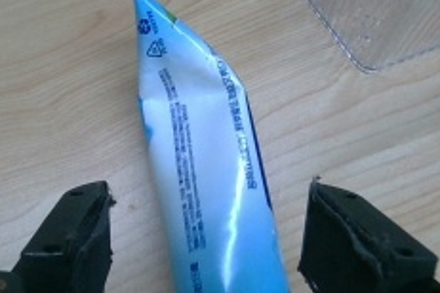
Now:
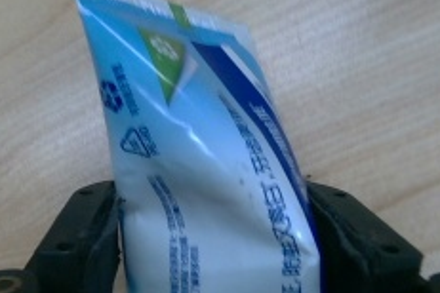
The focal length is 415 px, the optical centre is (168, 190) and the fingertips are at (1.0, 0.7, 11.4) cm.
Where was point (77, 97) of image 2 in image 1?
[102, 68]
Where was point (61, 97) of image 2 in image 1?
[92, 69]
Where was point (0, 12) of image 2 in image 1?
[52, 29]
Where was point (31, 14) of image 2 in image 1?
[72, 30]
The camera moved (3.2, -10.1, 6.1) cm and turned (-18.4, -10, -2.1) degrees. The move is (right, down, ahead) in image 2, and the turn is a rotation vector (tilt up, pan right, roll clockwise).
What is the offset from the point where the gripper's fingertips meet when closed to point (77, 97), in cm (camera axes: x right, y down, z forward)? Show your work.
In image 1: (102, 68)
Lens distortion: small
Without the rotation = (102, 68) rotated by (18.4, 10, 2.1) degrees = (179, -97)
Shift in y = -97 − 97 = -194 px
Pixels from centre = -97 − 190 = -287 px
Depth = (focal length × move down − pixels from centre × move ahead) ÷ shift = (415 × (-10.1) − (-287) × 6.1) ÷ (-194) = (-4191.5 − (-1750.7)) ÷ (-194) = -2440.8 ÷ (-194) = 12.6 cm
Right of the camera = (x − centre x) × depth ÷ focal length = (77 − 168) × 12.6 ÷ 415 = -2.8 cm
Down from the camera = (y − centre y) × depth ÷ focal length = (97 − 190) × 12.6 ÷ 415 = -2.8 cm
Offset = (right, down, depth) − fingertips = (-2.8, -2.8, 12.6) − (1.0, 0.7, 11.4) = (-3.8, -3.5, 1.2) cm
If I closed now, would that point be between the fingertips? no
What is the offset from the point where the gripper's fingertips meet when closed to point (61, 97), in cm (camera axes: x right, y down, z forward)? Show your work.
In image 1: (92, 69)
Lens distortion: small
Without the rotation = (92, 69) rotated by (18.4, 10, 2.1) degrees = (167, -95)
Shift in y = -95 − 97 = -192 px
Pixels from centre = -95 − 190 = -285 px
Depth = (focal length × move down − pixels from centre × move ahead) ÷ shift = (415 × (-10.1) − (-285) × 6.1) ÷ (-192) = (-4191.5 − (-1738.5)) ÷ (-192) = -2453 ÷ (-192) = 12.8 cm
Right of the camera = (x − centre x) × depth ÷ focal length = (61 − 168) × 12.8 ÷ 415 = -3.3 cm
Down from the camera = (y − centre y) × depth ÷ focal length = (97 − 190) × 12.8 ÷ 415 = -2.9 cm
Offset = (right, down, depth) − fingertips = (-3.3, -2.9, 12.8) − (1.0, 0.7, 11.4) = (-4.3, -3.6, 1.4) cm
If I closed now, would that point be between the fingertips? no
